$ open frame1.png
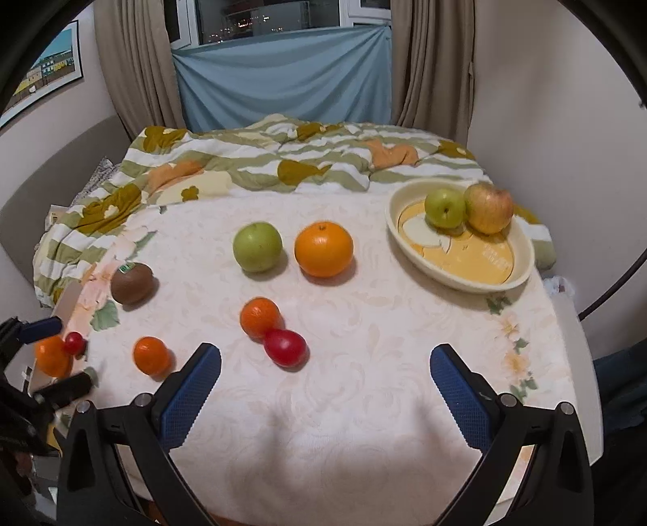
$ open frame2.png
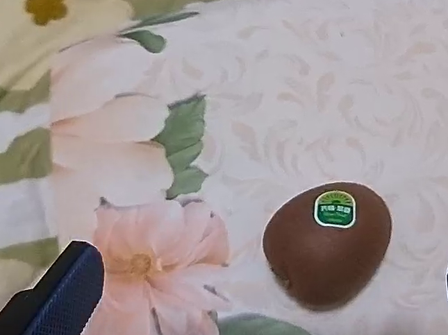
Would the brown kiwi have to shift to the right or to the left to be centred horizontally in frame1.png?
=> Right
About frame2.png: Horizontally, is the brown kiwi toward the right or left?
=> Right
